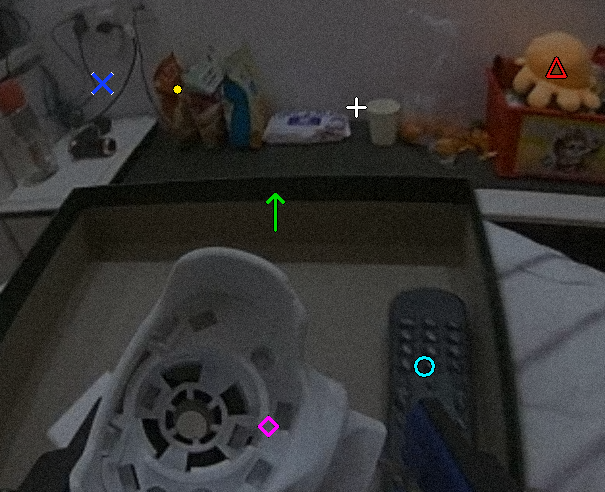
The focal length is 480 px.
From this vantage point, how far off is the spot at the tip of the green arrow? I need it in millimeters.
313
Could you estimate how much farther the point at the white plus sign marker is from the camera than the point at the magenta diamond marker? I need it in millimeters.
1041
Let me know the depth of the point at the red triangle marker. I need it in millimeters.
809
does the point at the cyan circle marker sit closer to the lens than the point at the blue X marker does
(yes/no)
yes
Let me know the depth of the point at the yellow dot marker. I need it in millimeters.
1054
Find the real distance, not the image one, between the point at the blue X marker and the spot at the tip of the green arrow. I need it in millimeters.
1068
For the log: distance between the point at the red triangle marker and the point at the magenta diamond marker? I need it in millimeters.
963
